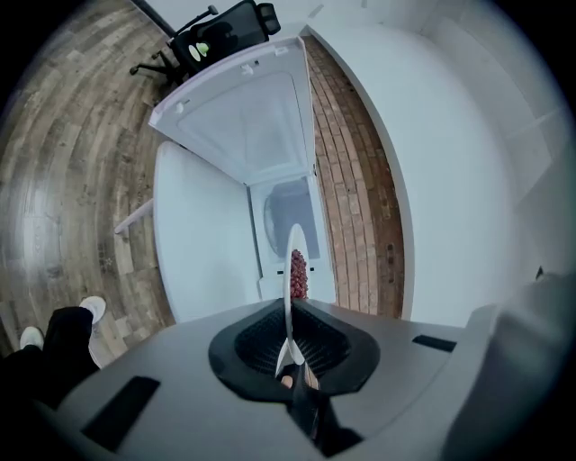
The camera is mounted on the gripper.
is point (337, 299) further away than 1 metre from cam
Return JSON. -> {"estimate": false}
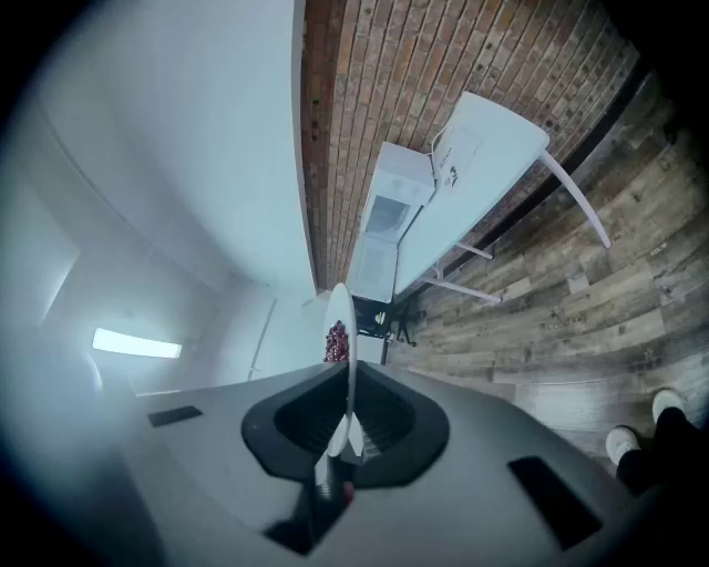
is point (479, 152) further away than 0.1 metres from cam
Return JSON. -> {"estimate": true}
